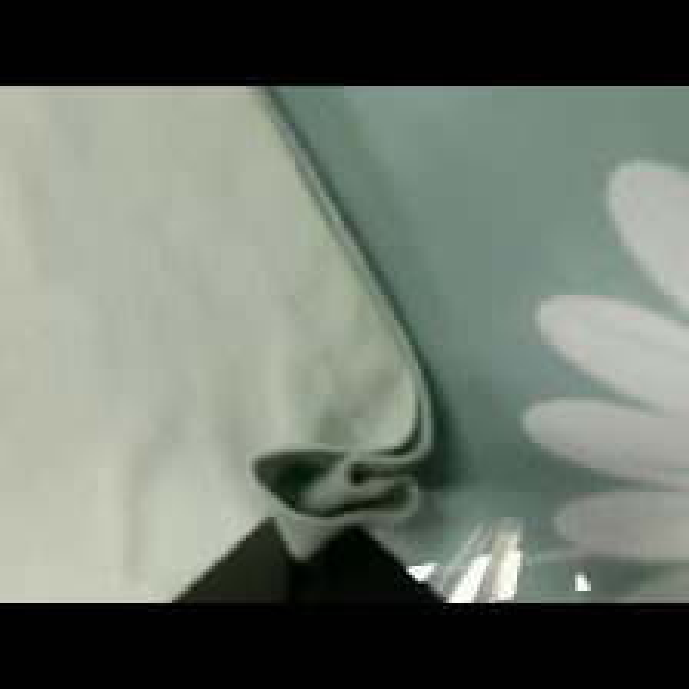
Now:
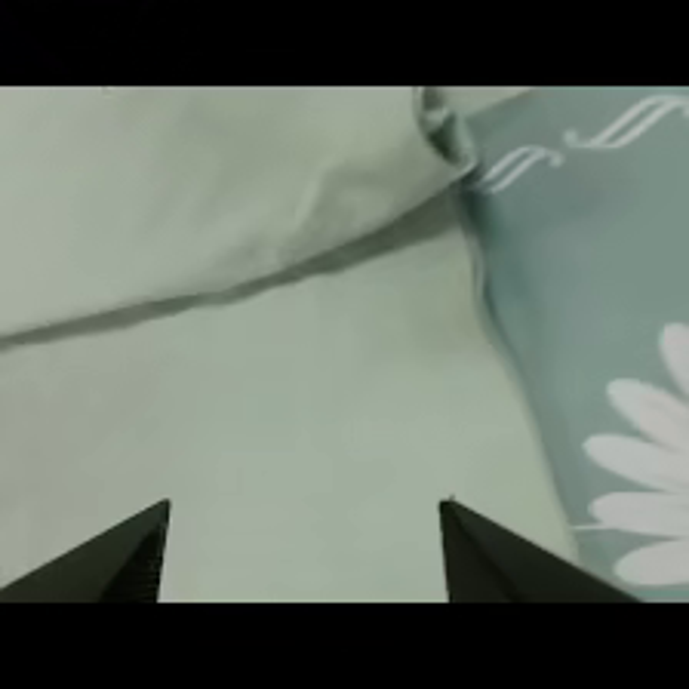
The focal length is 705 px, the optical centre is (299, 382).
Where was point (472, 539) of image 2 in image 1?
on the gripper
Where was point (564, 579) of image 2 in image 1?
on the gripper
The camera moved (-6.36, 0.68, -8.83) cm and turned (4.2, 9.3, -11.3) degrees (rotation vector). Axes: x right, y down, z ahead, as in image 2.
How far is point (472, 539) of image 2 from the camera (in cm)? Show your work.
In image 1: it moves with the camera, so can't triangulate
Depth ≈ 16.9 cm
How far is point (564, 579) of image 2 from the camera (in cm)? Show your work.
In image 1: it moves with the camera, so can't triangulate
Depth ≈ 14.1 cm
